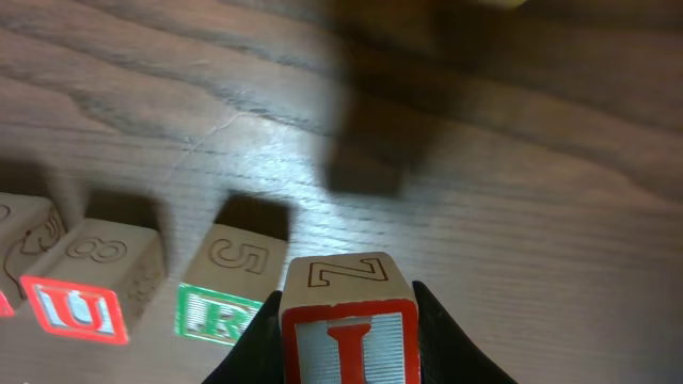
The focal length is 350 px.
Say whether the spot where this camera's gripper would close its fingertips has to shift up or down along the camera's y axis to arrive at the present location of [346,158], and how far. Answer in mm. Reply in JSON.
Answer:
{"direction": "up", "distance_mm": 45}

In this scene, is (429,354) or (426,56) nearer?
(429,354)

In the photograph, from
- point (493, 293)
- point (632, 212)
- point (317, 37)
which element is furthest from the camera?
point (493, 293)

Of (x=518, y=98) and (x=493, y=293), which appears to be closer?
(x=518, y=98)

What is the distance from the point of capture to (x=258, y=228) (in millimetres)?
131

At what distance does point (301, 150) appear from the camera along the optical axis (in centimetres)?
11.3

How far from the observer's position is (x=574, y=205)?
0.12 metres

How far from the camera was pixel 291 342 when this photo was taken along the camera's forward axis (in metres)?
0.08

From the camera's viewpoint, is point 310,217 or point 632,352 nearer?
point 310,217

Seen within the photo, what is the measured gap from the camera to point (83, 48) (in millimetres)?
99

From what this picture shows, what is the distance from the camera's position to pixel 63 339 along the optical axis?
178mm

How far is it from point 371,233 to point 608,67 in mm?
87

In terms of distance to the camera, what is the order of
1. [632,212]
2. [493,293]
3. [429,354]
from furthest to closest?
1. [493,293]
2. [632,212]
3. [429,354]

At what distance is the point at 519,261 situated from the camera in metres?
0.13

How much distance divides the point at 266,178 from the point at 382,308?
0.06m

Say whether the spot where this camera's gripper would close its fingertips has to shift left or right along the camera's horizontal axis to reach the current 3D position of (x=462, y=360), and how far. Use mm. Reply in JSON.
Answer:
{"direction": "right", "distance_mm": 21}

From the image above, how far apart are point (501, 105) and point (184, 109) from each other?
9.6 cm

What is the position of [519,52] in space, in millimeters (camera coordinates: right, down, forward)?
(49, -37, 93)

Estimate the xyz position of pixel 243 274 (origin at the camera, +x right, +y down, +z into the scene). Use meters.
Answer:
(-0.032, 0.029, 0.117)

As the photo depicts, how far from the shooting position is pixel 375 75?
99mm

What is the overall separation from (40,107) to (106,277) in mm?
59

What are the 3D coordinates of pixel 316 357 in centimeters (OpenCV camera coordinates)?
(-0.5, 3.8, 7.7)

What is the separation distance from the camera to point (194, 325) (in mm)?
116

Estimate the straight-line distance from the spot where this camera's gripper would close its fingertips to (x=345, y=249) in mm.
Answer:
41

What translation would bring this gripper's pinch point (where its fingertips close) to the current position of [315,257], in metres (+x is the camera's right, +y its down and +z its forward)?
(-0.006, -0.015, 0.007)

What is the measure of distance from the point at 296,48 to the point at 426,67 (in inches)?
1.45

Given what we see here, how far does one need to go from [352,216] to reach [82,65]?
0.316ft
